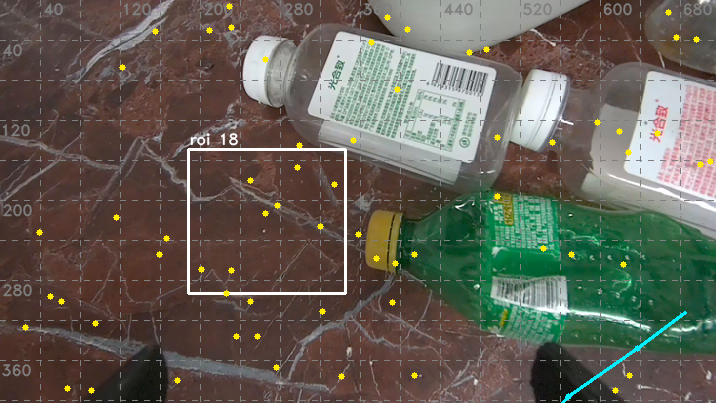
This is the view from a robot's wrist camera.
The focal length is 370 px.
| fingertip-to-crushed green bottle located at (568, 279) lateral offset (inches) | 3.8 right |
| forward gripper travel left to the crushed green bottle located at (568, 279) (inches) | 2.4 |
